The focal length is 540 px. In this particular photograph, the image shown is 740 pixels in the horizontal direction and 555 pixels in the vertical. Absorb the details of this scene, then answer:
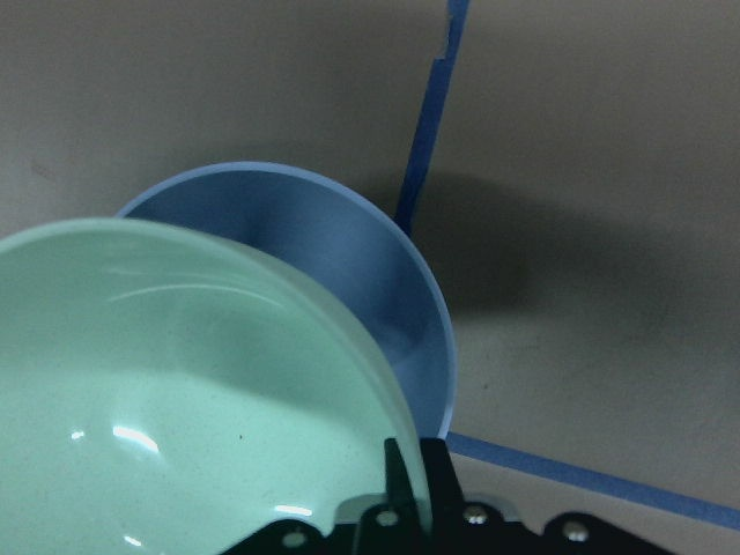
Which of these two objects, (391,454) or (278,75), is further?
(278,75)

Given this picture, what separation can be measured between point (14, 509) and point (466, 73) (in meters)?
0.249

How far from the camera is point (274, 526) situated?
107 millimetres

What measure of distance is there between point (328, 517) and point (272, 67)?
20.2 centimetres

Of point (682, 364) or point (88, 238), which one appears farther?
point (682, 364)

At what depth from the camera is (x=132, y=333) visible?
195 millimetres

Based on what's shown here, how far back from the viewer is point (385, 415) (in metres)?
0.181

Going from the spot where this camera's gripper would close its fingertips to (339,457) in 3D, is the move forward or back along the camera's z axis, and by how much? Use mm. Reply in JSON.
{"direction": "forward", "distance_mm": 34}

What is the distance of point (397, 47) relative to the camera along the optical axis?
25.2cm

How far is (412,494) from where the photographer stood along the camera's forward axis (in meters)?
0.126

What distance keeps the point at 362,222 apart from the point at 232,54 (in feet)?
0.386

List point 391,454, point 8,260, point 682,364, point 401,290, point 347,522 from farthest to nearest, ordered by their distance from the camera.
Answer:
point 682,364 > point 401,290 > point 8,260 > point 391,454 > point 347,522

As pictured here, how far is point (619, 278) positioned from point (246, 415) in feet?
0.584

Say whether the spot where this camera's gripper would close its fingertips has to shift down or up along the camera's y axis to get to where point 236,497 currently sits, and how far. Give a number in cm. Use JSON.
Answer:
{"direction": "down", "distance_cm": 2.5}

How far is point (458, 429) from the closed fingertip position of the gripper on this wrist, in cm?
11.1

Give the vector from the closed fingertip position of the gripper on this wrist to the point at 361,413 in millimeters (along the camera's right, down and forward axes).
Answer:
(-17, -10, 29)

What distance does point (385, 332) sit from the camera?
245 mm

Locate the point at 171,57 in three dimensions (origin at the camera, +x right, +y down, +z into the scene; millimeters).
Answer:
(-98, -109, 262)

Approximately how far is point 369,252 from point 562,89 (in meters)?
0.118

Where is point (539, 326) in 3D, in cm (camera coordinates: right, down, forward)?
(8.0, 2.3, 25.7)

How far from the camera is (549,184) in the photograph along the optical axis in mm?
250

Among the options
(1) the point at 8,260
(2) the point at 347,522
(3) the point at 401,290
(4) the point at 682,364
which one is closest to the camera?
(2) the point at 347,522

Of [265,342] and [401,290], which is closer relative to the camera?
[265,342]

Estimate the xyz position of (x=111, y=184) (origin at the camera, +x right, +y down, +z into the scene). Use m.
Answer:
(-0.132, -0.048, 0.270)

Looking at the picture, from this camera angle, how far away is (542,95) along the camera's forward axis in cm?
24.7

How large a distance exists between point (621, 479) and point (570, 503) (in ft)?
0.089

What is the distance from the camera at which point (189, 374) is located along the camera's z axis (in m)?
0.201
